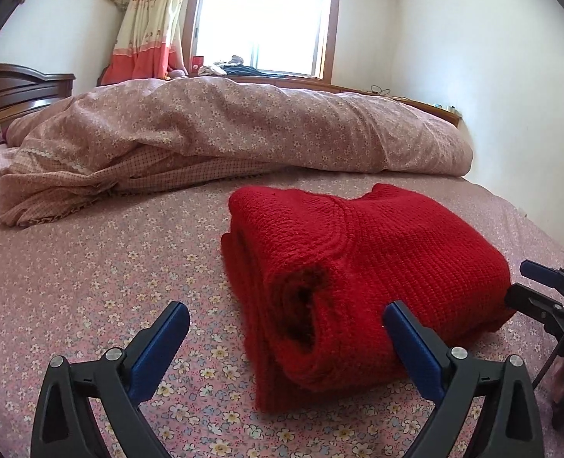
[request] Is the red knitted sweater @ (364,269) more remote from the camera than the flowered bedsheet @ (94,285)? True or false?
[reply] False.
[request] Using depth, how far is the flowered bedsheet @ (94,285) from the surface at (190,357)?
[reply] 13.4 cm.
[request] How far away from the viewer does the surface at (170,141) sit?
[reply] 29.6 cm.
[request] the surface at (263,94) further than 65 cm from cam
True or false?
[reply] False.
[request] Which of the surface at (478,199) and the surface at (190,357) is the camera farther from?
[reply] The surface at (478,199).
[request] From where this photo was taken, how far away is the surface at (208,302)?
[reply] 18.0 cm.
